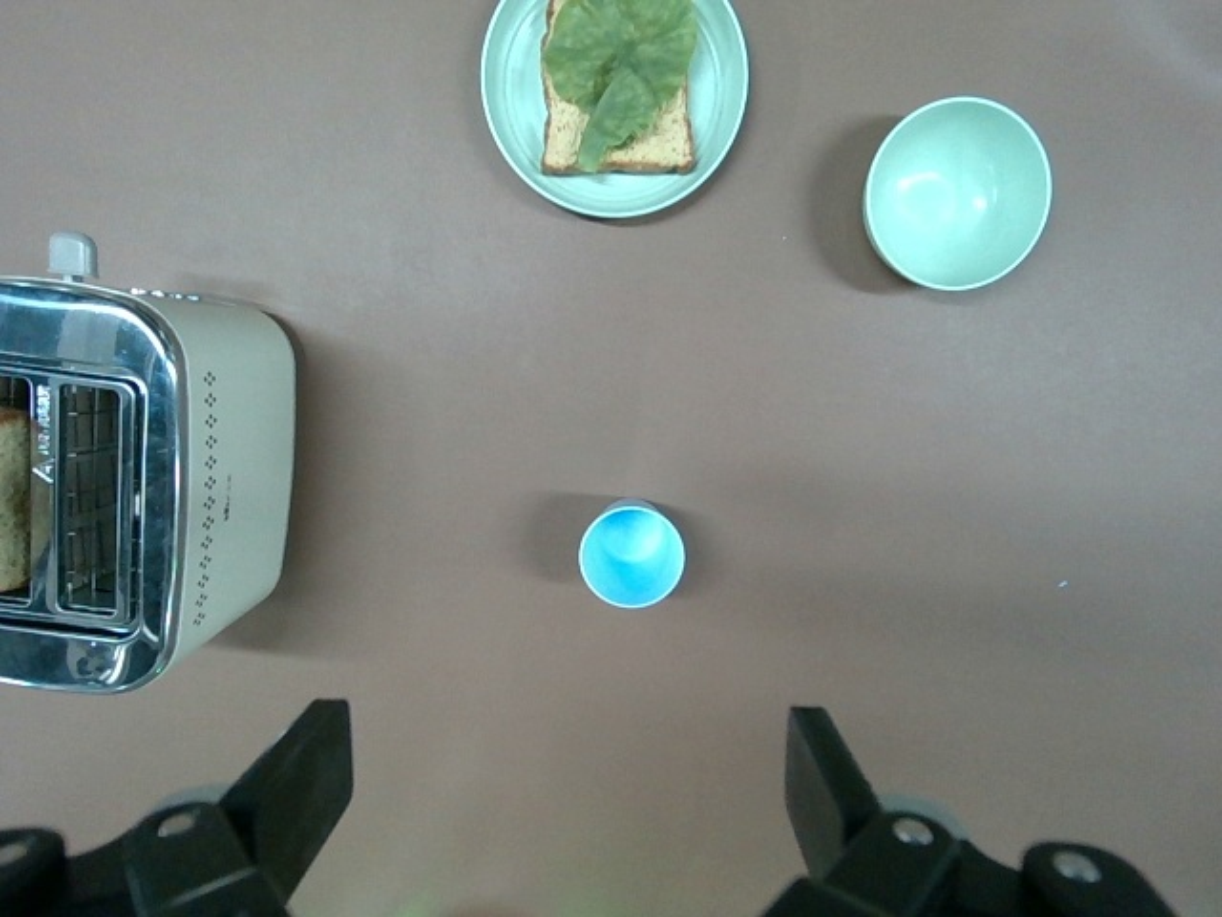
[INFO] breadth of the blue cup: 8 centimeters
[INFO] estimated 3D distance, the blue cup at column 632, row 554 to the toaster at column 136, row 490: 36 centimeters
